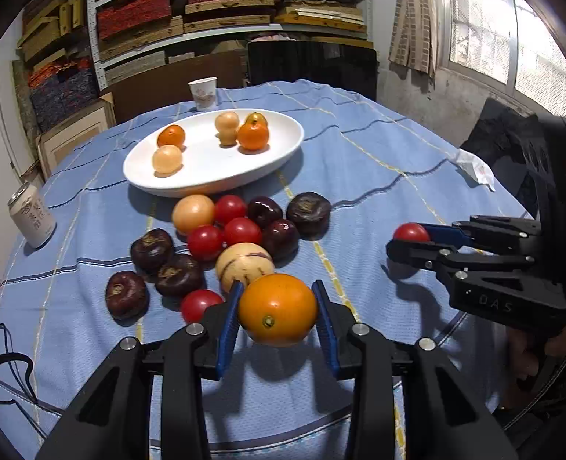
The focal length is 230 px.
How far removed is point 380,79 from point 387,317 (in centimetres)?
193.8

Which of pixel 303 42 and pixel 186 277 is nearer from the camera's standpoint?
pixel 186 277

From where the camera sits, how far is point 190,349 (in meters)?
0.064

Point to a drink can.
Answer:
(32,221)

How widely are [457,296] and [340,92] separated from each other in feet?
2.133

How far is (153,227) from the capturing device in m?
0.210

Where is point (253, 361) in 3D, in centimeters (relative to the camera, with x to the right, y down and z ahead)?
(-1.9, 8.4, 12.5)

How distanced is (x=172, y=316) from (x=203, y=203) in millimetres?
102

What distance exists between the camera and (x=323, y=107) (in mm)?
443

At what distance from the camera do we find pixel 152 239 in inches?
6.86

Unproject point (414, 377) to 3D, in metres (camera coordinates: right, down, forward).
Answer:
(0.045, 0.050, 0.055)

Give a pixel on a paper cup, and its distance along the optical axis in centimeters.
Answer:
(203,94), 46.5 centimeters

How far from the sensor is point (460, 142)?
3.392ft

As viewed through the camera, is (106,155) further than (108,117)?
No

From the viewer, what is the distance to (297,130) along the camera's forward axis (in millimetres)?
297

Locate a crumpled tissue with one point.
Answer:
(476, 169)

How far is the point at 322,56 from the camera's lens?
1.147 meters

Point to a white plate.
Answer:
[214, 175]

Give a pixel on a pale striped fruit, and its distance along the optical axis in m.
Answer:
(243, 265), 0.140 m

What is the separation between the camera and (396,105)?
4.610 feet

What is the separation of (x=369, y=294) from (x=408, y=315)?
3.5 cm

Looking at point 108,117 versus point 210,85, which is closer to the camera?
point 210,85

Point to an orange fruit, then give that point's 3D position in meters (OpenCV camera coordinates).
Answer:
[278, 311], at (-0.002, 0.033, 0.088)
